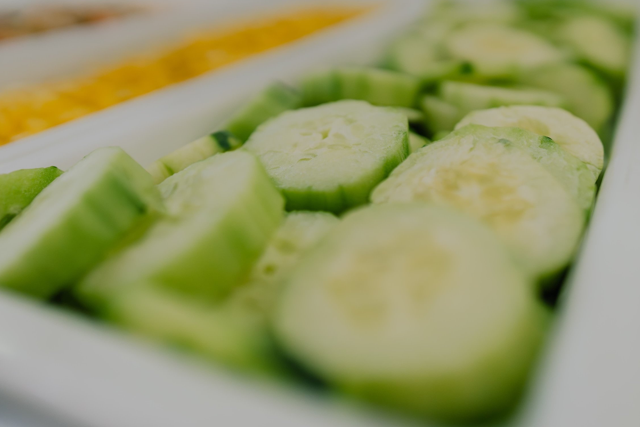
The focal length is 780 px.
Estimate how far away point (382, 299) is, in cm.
14.2
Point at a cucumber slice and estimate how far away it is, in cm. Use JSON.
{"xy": [414, 314], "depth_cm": 13.8}
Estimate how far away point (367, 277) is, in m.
0.15
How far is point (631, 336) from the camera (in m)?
0.14
